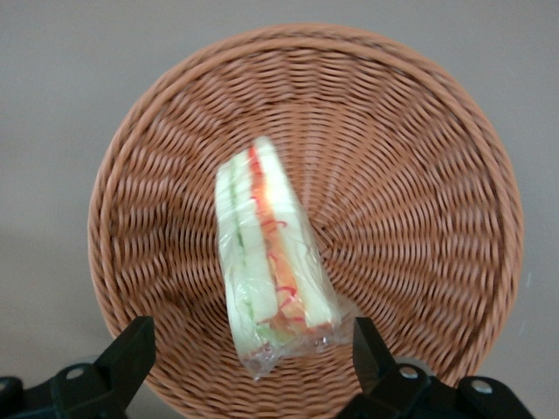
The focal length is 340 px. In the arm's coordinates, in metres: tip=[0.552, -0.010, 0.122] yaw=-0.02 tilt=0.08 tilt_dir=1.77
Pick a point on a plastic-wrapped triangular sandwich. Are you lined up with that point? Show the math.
Plastic-wrapped triangular sandwich: pixel (265, 261)
Going straight down, the gripper lands at: (256, 322)
Error right in the picture ≈ 0.004 m
Error up in the picture ≈ 0.027 m
Picture right, in the arm's axes = (cos(yaw), sin(yaw)) = (cos(-0.02), sin(-0.02)) = (1.000, -0.020)
Picture up, in the arm's axes = (-sin(yaw), cos(yaw)) = (0.020, 1.000)
Move = error right · picture right + error up · picture up = 0.004 · (1.000, -0.020) + 0.027 · (0.020, 1.000) = (0.005, 0.027) m
New position = tip + move = (0.552, -0.010) + (0.005, 0.027) = (0.557, 0.017) m
Length of the move = √(0.005² + 0.027²) = 0.027 m
Lined up (within 0.02 m)? 0.027 ≥ 0.02, so no
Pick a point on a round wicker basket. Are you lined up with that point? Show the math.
Round wicker basket: pixel (419, 175)
Going straight down, the gripper lands at: (256, 322)
Error right in the picture ≈ 0.117 m
Error up in the picture ≈ 0.071 m
Picture right, in the arm's axes = (cos(yaw), sin(yaw)) = (cos(-0.02), sin(-0.02)) = (1.000, -0.020)
Picture up, in the arm's axes = (-sin(yaw), cos(yaw)) = (0.020, 1.000)
Move = error right · picture right + error up · picture up = 0.117 · (1.000, -0.020) + 0.071 · (0.020, 1.000) = (0.118, 0.069) m
New position = tip + move = (0.552, -0.010) + (0.118, 0.069) = (0.670, 0.059) m
Length of the move = √(0.118² + 0.069²) = 0.137 m
Lined up (within 0.02 m)? 0.137 ≥ 0.02, so no
